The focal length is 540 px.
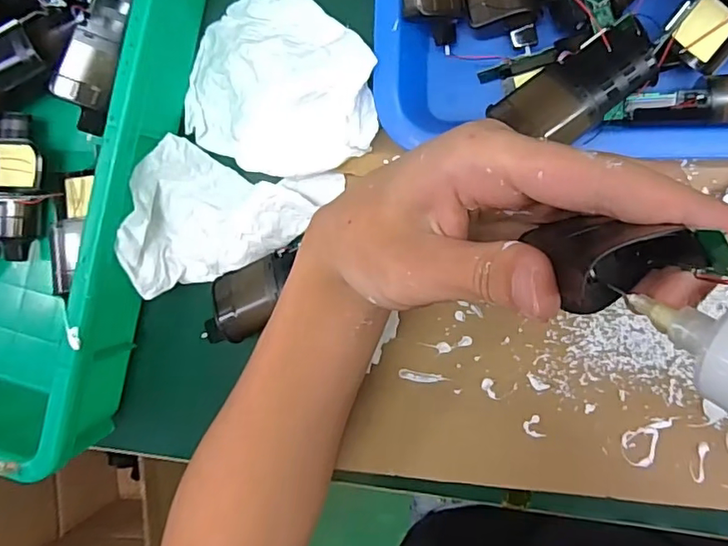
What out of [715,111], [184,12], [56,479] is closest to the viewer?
[715,111]

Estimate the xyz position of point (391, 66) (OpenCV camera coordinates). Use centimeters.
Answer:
(1.5, -10.9, 27.4)

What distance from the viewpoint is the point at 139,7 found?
27.5 centimetres

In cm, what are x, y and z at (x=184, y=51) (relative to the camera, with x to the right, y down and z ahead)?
(-10.4, -13.2, 32.3)

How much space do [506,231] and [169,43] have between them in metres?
0.224

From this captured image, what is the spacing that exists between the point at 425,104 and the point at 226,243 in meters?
0.139

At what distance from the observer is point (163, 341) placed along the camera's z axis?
37.4cm

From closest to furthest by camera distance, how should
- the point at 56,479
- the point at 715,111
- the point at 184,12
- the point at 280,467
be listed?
1. the point at 715,111
2. the point at 280,467
3. the point at 184,12
4. the point at 56,479

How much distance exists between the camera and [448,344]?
30.8 centimetres

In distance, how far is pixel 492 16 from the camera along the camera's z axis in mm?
263

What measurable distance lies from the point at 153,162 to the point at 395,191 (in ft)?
0.612

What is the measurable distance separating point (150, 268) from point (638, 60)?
0.278 m

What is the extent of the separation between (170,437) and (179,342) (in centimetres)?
6.1

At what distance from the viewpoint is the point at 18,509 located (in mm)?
1096

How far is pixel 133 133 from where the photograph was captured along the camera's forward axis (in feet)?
0.955

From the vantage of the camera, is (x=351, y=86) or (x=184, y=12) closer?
(x=351, y=86)

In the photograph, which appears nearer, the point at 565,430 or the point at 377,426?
the point at 565,430

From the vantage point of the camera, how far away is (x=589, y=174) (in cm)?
13.8

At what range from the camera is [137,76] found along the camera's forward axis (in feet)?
0.932

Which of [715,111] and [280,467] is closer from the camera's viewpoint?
[715,111]

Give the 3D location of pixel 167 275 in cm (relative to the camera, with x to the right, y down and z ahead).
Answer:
(-11.0, -0.1, 33.0)

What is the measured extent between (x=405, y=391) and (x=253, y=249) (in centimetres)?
11.9

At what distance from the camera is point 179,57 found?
0.319 m
